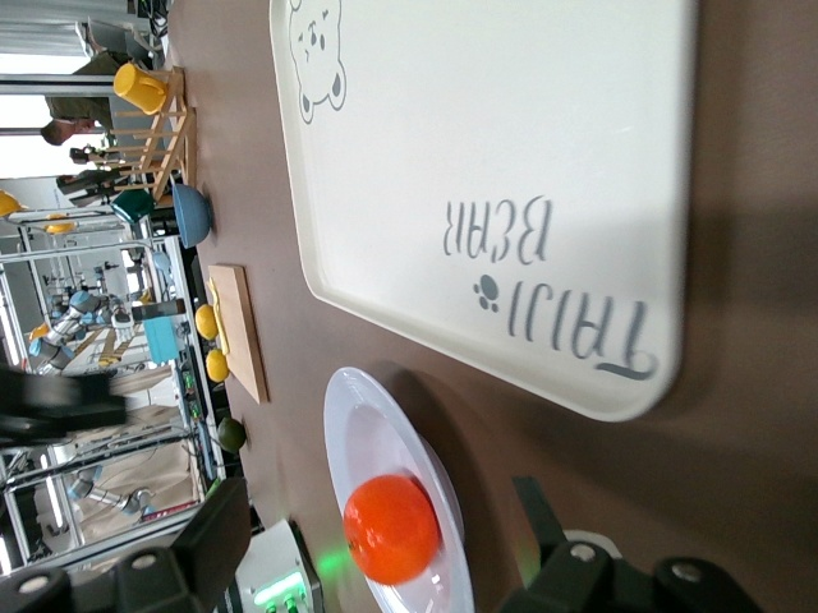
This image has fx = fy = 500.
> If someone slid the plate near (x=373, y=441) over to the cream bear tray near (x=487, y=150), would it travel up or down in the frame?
up
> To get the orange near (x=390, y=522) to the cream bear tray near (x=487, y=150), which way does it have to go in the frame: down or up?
up
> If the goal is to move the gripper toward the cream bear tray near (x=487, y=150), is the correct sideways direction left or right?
right
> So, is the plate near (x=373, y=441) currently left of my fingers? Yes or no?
yes
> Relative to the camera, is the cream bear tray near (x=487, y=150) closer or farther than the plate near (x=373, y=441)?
closer
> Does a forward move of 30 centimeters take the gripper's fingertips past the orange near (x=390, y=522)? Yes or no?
yes
